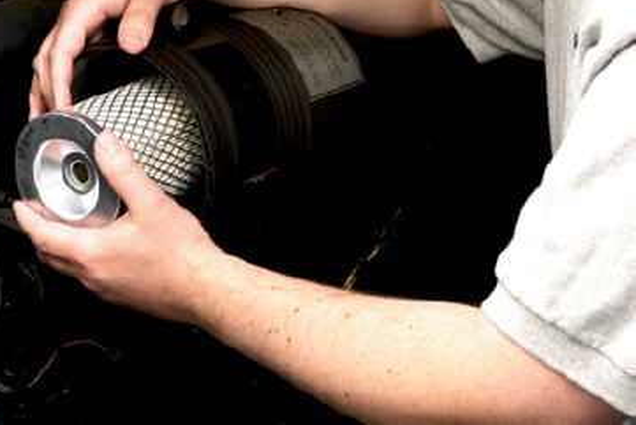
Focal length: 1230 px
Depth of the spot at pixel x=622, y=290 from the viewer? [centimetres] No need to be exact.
85 cm or so.
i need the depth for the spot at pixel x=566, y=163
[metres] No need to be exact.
I'd estimate 0.86 m.
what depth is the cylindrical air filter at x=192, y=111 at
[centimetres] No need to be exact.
I'd say 103 cm.
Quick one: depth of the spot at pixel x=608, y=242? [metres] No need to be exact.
0.85 m, roughly.
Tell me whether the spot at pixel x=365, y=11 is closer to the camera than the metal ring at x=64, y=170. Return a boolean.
False
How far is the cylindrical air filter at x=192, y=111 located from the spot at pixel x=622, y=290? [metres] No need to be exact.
Best guess: 0.38 m.
